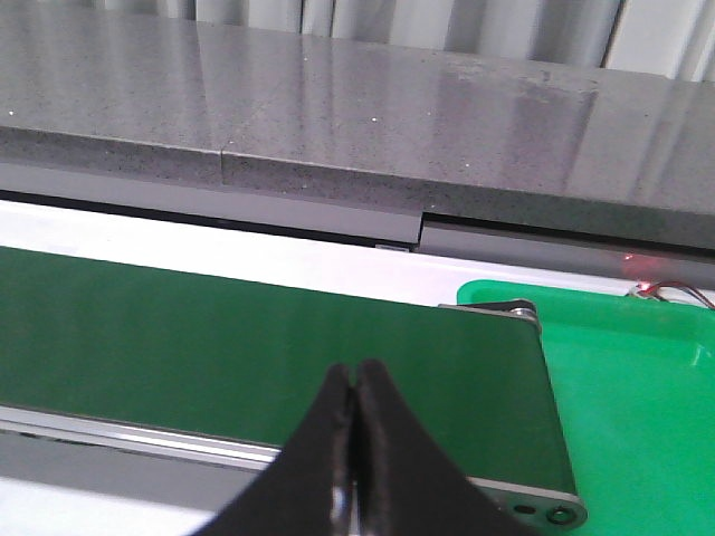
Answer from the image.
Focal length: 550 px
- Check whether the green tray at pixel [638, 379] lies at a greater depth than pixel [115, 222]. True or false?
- False.
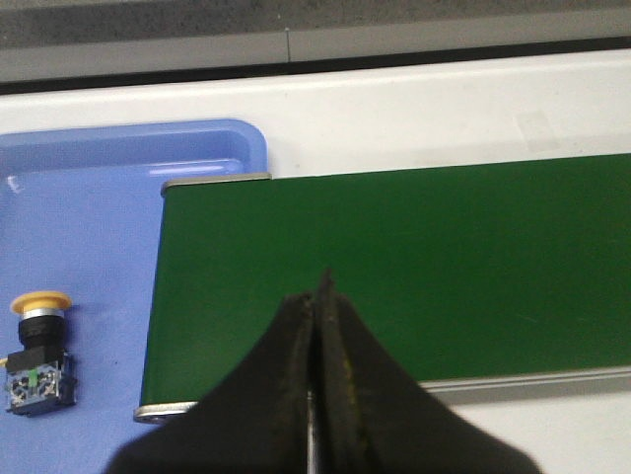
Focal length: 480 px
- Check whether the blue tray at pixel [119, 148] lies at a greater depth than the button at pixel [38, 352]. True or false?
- True.
